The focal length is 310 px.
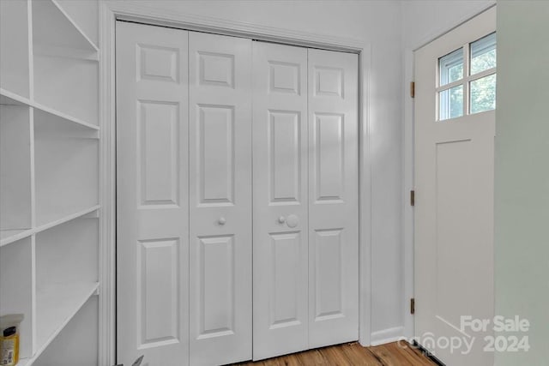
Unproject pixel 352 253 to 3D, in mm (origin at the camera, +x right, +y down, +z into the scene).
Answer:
(503, 456, 1988)

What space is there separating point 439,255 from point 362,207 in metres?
0.51

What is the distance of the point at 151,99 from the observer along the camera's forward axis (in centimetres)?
161

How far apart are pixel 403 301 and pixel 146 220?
5.57ft

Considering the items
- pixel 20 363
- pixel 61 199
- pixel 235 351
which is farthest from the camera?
pixel 235 351

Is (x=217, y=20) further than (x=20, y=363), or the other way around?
(x=217, y=20)

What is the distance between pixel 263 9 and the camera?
176cm

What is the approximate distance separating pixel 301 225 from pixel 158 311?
0.93 meters

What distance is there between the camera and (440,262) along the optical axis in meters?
1.79

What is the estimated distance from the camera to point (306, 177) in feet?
6.18

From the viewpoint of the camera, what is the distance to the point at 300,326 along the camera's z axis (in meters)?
1.90

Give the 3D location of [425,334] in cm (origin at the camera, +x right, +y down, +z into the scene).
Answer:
(93, 94, 190)

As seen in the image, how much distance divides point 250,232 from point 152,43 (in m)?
1.15

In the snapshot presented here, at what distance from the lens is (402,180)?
6.69 ft

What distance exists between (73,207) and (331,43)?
1.67 metres

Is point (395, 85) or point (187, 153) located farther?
point (395, 85)

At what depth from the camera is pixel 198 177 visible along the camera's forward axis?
1693mm

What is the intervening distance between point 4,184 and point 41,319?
60 centimetres

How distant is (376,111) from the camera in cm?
198

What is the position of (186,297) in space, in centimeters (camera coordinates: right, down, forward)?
(-48, 63, 168)

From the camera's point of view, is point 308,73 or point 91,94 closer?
point 91,94

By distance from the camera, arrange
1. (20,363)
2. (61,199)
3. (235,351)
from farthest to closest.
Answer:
1. (235,351)
2. (61,199)
3. (20,363)

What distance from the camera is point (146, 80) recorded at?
1.60 meters
